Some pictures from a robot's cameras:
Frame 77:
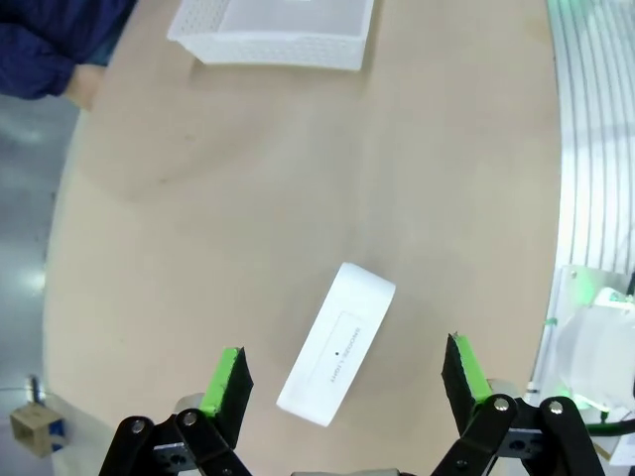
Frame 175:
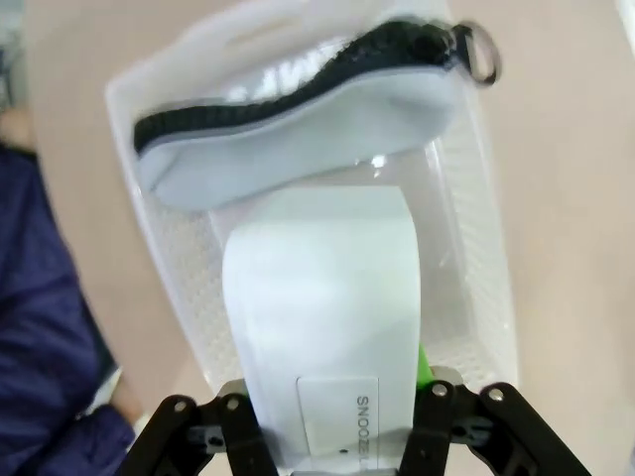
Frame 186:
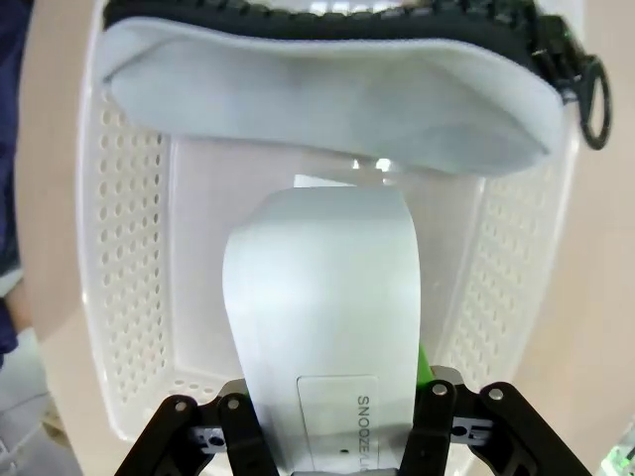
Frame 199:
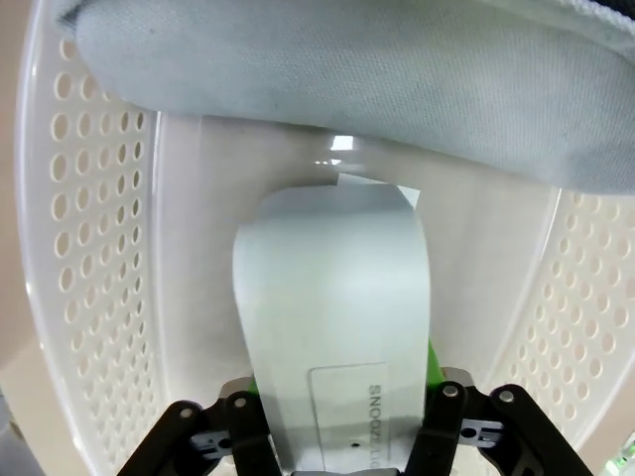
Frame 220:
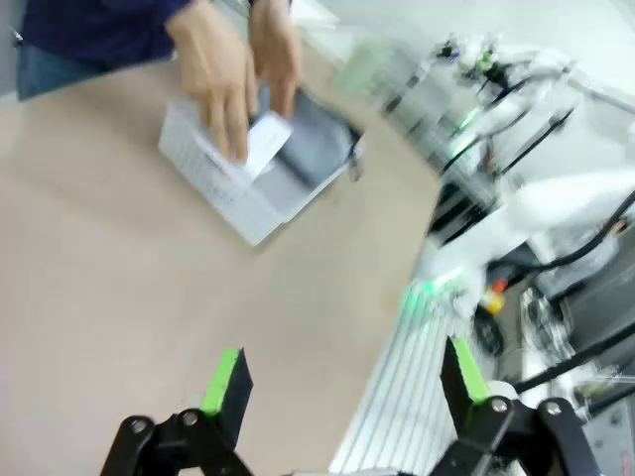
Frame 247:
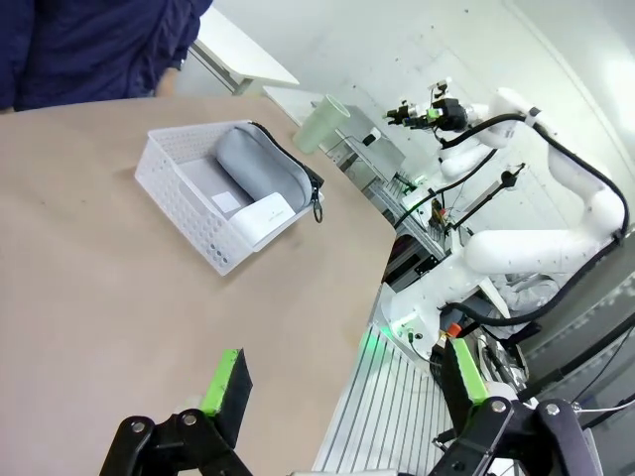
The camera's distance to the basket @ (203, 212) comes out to 429 mm.
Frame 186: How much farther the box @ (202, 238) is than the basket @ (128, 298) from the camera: 32 mm.
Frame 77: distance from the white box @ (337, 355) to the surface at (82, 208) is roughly 373 mm
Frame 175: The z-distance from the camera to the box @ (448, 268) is 280 mm.
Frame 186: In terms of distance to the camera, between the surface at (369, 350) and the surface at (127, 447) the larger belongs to the surface at (127, 447).
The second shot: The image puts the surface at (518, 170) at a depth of 254 mm.
